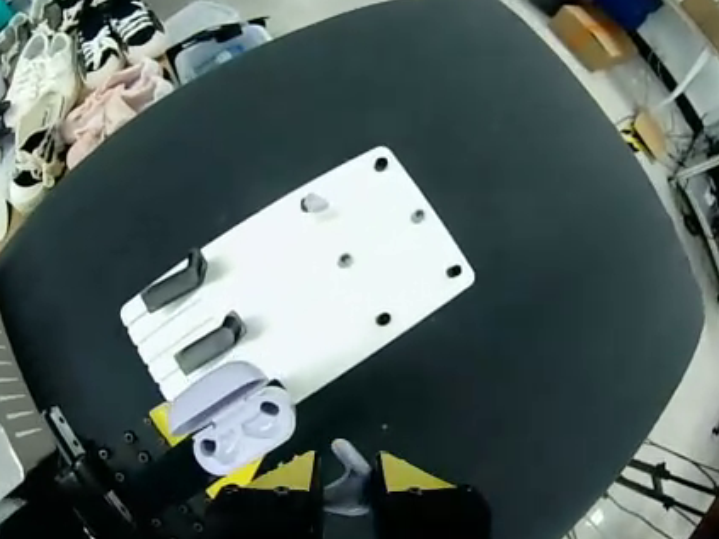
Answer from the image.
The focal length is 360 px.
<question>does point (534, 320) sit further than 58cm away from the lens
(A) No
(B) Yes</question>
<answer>A</answer>
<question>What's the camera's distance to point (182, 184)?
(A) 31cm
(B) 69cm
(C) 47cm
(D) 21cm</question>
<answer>A</answer>
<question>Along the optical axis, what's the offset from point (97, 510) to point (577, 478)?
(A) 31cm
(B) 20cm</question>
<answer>B</answer>
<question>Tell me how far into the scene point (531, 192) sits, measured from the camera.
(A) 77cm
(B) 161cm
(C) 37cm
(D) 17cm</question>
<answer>C</answer>
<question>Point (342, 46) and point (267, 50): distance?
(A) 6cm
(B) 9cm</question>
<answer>B</answer>
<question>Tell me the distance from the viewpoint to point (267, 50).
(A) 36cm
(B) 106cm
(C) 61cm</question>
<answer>A</answer>
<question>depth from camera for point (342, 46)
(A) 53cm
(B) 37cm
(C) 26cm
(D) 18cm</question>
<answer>B</answer>
